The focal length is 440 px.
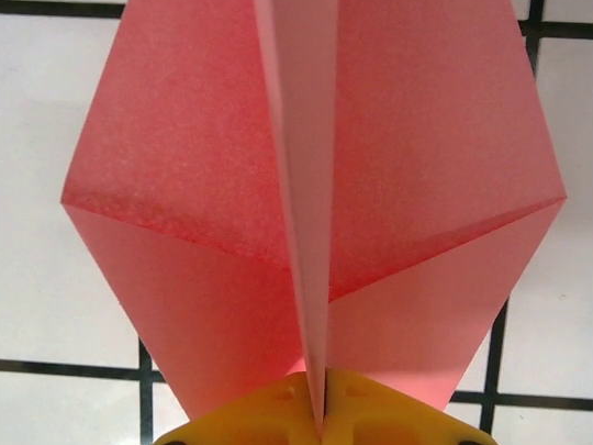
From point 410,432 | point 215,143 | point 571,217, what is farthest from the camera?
point 571,217

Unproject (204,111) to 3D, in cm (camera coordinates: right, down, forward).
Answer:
(-1.8, -2.2, 8.8)

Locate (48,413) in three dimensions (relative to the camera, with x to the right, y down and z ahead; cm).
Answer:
(-7.5, 5.8, 13.0)

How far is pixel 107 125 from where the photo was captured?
89 mm

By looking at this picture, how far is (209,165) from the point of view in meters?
0.090

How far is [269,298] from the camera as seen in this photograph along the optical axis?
0.313 feet

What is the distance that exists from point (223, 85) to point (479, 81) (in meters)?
0.052

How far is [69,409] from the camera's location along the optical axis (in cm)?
12.9

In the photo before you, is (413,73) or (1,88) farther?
(1,88)

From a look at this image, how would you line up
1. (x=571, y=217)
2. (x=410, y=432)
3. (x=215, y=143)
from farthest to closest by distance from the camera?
1. (x=571, y=217)
2. (x=215, y=143)
3. (x=410, y=432)

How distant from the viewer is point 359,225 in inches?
3.64

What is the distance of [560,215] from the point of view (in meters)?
0.113

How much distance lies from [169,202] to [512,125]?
0.075m

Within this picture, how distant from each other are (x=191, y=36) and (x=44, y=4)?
0.057 m

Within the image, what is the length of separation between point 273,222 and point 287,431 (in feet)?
0.134

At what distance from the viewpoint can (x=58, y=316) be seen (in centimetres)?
12.6

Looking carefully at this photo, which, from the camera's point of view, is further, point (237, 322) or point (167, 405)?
point (167, 405)

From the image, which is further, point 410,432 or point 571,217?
point 571,217

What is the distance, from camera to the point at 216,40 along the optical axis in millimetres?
86

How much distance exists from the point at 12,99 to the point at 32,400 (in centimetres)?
8.7

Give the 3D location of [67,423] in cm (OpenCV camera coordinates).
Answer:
(-6.9, 6.1, 13.0)

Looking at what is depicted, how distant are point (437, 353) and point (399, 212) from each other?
0.040m

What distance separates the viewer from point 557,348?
0.385 feet
